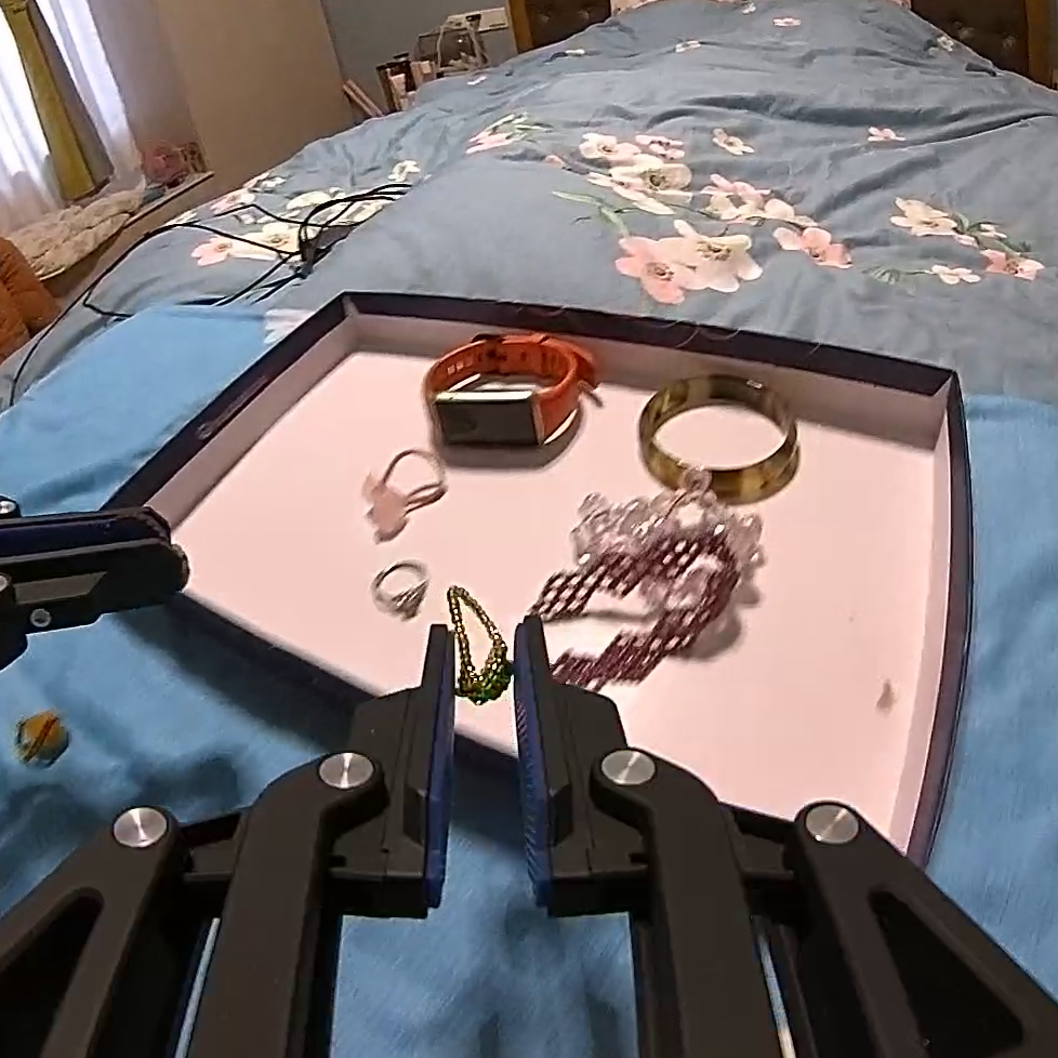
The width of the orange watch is 0.07m.
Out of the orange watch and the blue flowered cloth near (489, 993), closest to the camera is the blue flowered cloth.
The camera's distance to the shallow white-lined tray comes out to 0.16m.
